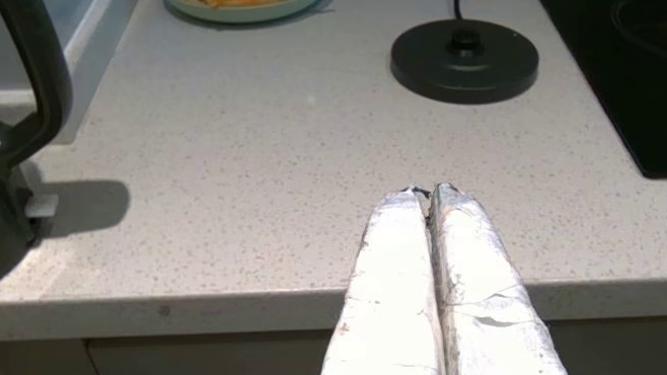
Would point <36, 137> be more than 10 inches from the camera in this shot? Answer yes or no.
Yes

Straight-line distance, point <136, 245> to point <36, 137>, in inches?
3.9 inches

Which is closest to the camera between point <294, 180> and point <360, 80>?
Point <294, 180>

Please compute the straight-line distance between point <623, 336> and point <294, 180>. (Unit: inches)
11.0 inches

